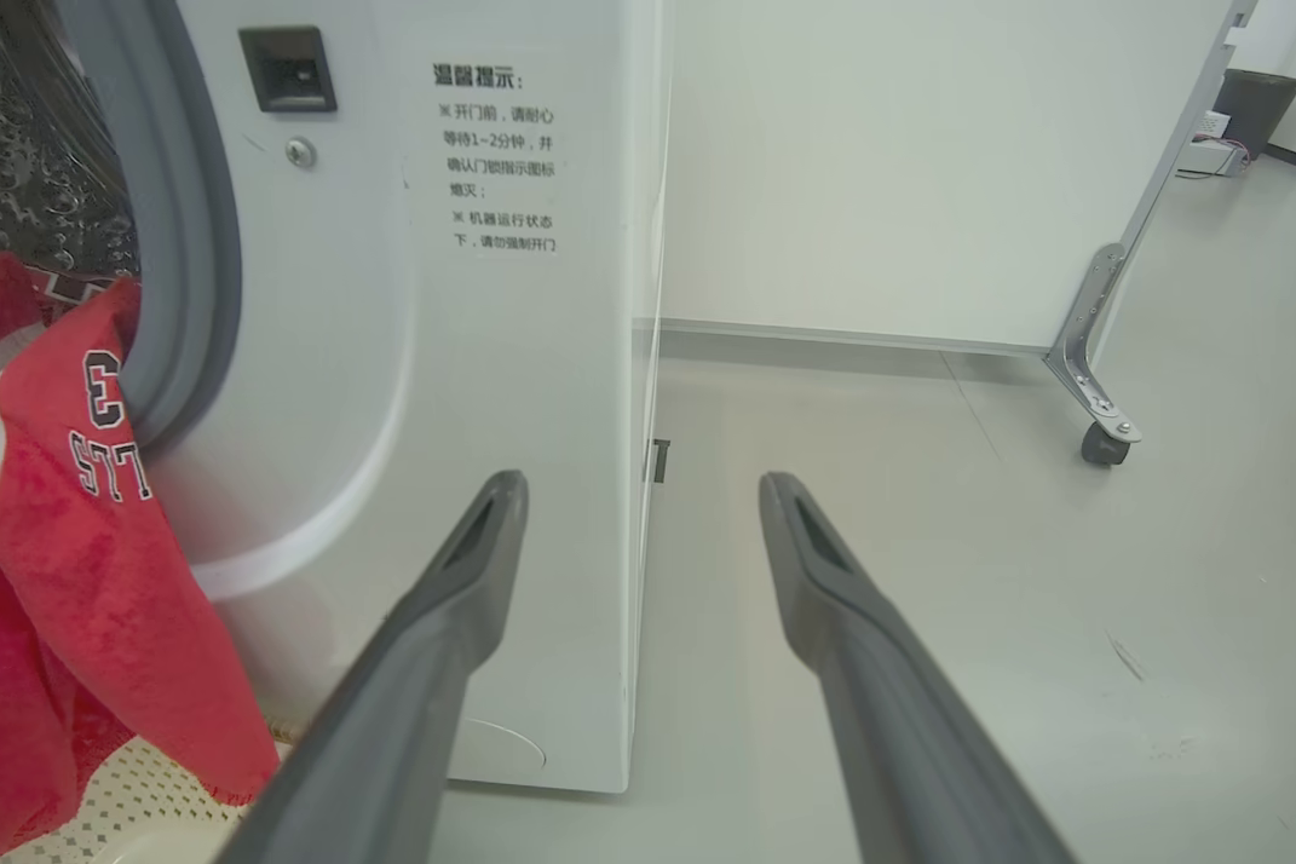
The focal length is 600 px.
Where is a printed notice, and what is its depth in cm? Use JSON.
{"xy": [493, 161], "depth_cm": 14.8}
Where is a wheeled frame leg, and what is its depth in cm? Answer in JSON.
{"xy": [1111, 437], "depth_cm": 70.4}
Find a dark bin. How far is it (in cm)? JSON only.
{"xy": [1256, 94], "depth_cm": 199.4}
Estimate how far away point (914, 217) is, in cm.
71.5
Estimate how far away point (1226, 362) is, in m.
0.933
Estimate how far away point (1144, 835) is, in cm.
40.9
